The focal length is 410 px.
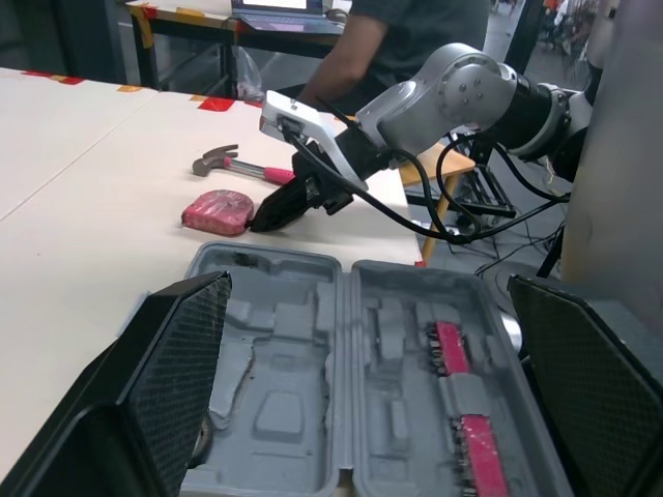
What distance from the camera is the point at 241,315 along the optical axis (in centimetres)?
28.4

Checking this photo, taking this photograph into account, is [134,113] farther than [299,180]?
Yes

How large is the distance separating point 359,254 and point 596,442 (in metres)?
0.313

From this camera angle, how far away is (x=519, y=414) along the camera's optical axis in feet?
0.852

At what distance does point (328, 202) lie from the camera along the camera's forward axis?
356mm

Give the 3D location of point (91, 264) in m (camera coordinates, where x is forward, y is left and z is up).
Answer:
(0.318, 0.193, -0.010)

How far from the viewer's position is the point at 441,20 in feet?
2.880

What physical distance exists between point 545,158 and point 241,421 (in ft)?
1.114

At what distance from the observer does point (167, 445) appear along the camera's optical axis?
6.6 centimetres

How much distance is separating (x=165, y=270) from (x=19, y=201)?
0.578 feet

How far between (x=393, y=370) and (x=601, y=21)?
0.312 m

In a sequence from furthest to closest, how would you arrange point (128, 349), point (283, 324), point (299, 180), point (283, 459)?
point (299, 180), point (283, 324), point (283, 459), point (128, 349)

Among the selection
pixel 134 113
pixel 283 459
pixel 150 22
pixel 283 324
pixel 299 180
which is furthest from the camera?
pixel 150 22

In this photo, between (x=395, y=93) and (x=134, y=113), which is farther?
(x=134, y=113)

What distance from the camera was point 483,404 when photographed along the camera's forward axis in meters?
0.254

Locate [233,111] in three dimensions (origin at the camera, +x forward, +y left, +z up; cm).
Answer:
(63.2, 16.1, 21.8)

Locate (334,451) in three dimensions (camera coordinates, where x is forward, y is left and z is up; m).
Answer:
(0.216, 0.001, -0.106)

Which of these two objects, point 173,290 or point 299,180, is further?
point 299,180

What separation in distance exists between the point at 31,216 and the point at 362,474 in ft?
1.158

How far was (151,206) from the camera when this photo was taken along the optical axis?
39.5 cm

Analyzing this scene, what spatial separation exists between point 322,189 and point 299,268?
6.9 centimetres

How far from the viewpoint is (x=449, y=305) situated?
1.066ft

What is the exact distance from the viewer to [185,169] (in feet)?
1.531
